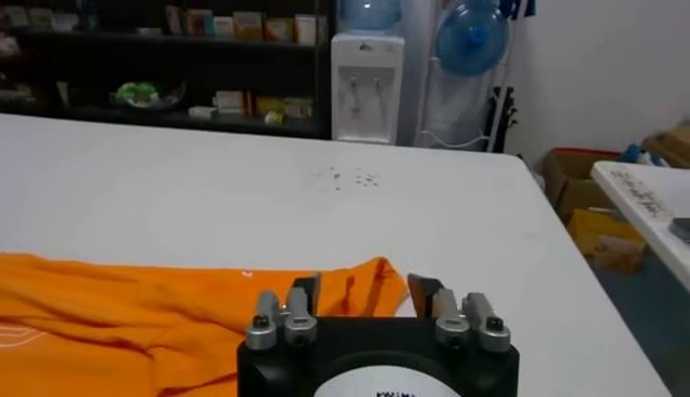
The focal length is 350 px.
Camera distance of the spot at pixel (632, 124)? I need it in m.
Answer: 1.79 metres
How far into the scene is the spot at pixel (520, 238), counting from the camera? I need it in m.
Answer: 0.46 metres
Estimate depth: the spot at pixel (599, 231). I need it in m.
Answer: 1.53 metres
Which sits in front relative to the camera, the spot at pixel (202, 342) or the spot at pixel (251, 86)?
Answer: the spot at pixel (202, 342)
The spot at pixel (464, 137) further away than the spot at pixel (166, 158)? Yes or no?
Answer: yes
